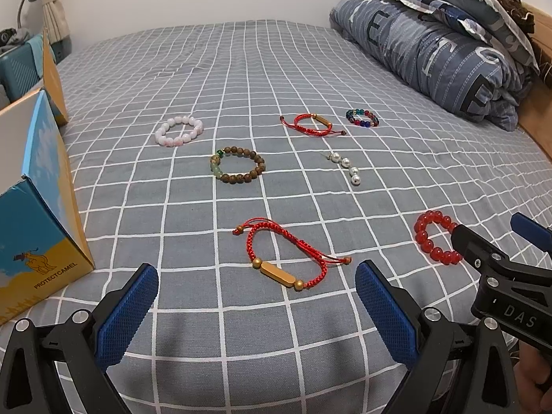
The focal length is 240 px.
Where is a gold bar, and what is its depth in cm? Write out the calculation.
Position in the image: (268, 268)
Edge pixels: (261, 265), (294, 284)
Apparent span = √((294 − 261)² + (284 − 265)²) = 38 px
Actual span ≈ 2.9 cm
Distance = focal length × actual span ÷ apparent span = 240 × 2.9 ÷ 38 = 18.3 cm
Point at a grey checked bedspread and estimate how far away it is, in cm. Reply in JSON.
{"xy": [235, 361], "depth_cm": 13.4}
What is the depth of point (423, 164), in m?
0.302
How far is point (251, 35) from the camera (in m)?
0.847
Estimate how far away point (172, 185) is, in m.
0.251
